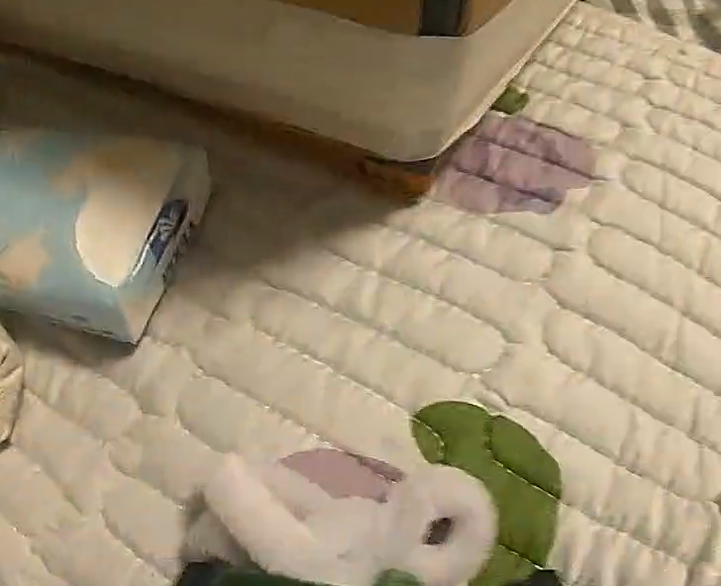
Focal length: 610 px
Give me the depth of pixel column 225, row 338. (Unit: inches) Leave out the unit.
5.8
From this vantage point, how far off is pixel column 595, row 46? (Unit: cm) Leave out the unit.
19.7
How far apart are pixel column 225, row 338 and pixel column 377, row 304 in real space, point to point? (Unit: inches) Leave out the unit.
1.5
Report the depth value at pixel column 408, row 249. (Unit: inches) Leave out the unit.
6.2
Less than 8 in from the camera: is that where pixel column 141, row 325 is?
Yes
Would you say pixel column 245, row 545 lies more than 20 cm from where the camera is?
No
